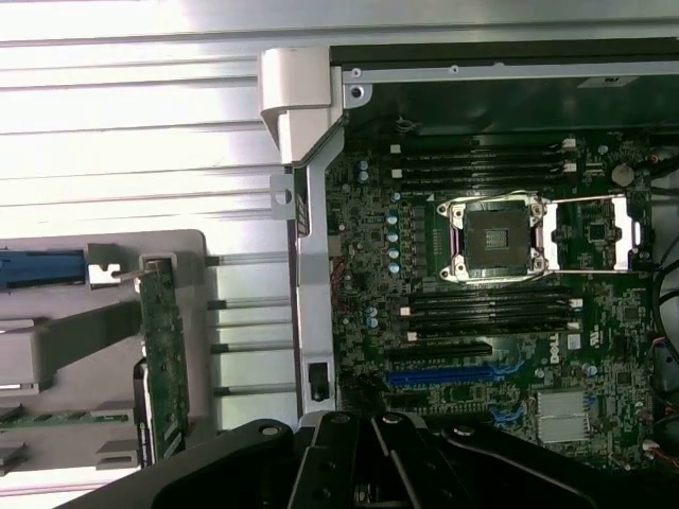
In this image, the depth of the gpu located at x=166, y=361 is roughly 319 millimeters.
As the crow flies, the gpu located at x=166, y=361 to the point at x=31, y=128 is 247 millimeters.
Measured in 3D, the distance from the point at x=621, y=395 to the point at x=107, y=225 is 486 millimeters.
The point at x=234, y=370 is at a depth of 380 millimeters.
The z-distance from the camera to the point at x=107, y=225 is 374 millimeters.
The point at x=31, y=128 appears at a camera distance of 370 millimeters.
The point at x=621, y=395 appears at a camera distance of 370 millimeters.
